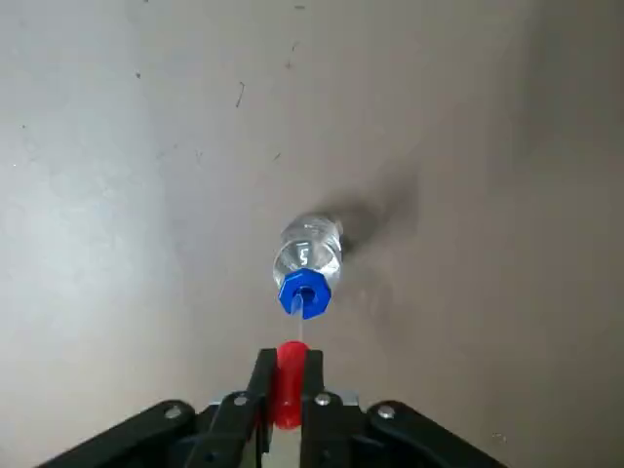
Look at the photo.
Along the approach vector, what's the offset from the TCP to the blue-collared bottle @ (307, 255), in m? 0.136 meters
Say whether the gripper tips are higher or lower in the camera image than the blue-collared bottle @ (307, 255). lower
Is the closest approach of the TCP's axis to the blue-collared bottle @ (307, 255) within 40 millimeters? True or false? true
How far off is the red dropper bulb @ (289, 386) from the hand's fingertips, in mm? 24 millimeters
